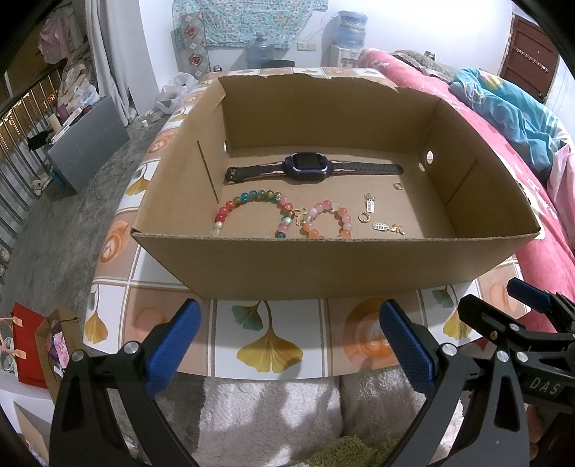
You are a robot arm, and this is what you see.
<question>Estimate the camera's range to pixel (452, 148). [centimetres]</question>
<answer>21.2 centimetres</answer>
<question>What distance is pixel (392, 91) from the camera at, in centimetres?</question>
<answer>20.7 centimetres</answer>
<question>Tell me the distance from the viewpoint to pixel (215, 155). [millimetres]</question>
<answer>218 millimetres</answer>
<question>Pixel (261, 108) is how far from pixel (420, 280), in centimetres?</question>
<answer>25.5 centimetres</answer>
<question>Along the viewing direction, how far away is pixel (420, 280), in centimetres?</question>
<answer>15.8 centimetres</answer>
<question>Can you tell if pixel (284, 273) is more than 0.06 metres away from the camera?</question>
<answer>Yes</answer>
